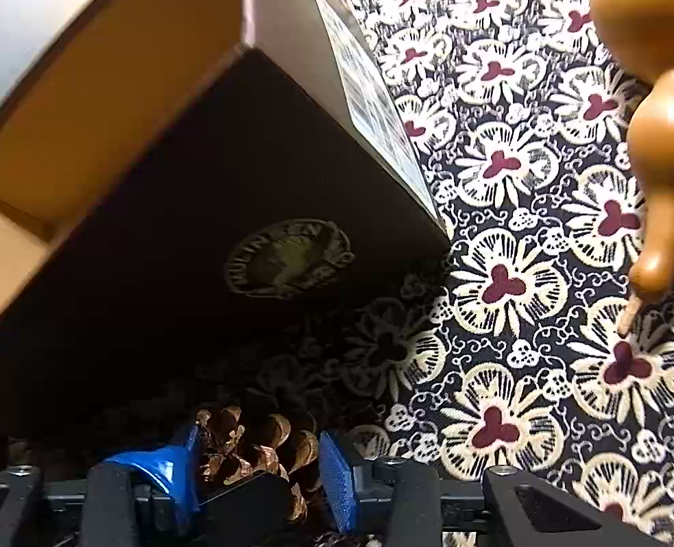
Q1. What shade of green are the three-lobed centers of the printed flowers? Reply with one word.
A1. Maroon.

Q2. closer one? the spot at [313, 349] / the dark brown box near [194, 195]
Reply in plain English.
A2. Of the spot at [313, 349] and the dark brown box near [194, 195], the camera is closer to the dark brown box near [194, 195].

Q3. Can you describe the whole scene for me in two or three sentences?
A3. A dark brown open box with a round emblem on its side sits on a black surface patterned with cream flowers. A rounded, orange-brown object pokes in from the right. At the bottom, black gripper fingers with blue pads are on either side of a brown, scaly object that looks like a pine cone.

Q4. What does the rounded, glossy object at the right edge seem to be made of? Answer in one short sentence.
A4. It seems to be made of polished wood.

